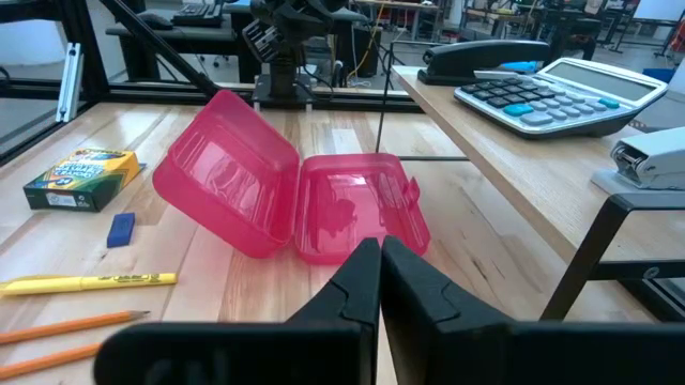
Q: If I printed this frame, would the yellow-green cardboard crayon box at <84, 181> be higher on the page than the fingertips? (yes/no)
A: Yes.
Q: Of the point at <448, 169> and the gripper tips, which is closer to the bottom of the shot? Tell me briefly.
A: The gripper tips are closer to the bottom edge than the point at <448, 169>.
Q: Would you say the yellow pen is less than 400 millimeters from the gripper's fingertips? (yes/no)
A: yes
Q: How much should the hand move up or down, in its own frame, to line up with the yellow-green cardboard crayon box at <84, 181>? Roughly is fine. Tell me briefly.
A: The gripper should go 69 millimeters down.
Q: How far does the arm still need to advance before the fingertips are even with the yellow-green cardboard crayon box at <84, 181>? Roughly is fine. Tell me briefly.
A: 276 millimeters in the pointing direction.
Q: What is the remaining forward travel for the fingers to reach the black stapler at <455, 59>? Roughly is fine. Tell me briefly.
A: Something like 343 millimeters.
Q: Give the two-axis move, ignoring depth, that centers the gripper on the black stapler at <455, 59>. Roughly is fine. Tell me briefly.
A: 120 millimeters to the right and 61 millimeters up.
